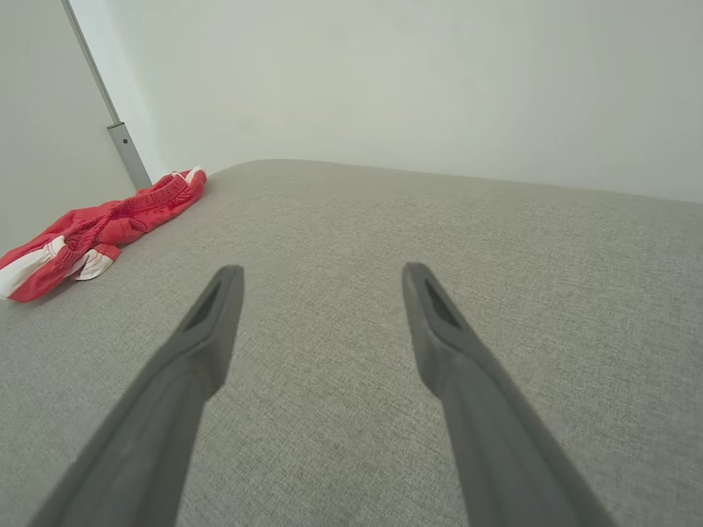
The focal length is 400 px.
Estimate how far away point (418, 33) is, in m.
0.539
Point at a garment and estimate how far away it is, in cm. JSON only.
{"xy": [93, 235], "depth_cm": 39.5}
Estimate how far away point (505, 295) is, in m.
0.241
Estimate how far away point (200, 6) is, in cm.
74.2
